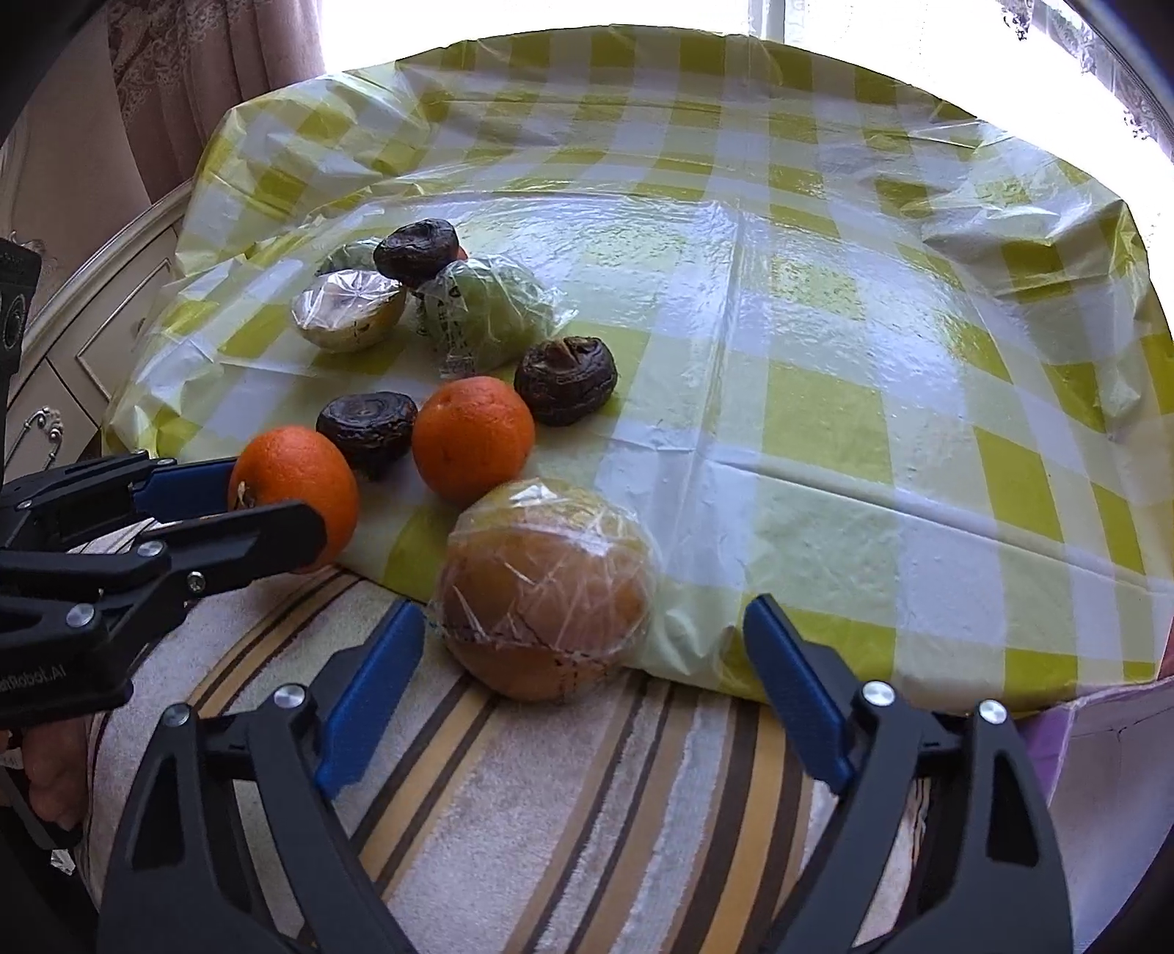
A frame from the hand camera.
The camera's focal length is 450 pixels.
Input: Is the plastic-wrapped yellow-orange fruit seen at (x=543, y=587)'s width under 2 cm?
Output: No.
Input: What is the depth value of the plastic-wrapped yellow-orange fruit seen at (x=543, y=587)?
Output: 10.2 cm, roughly.
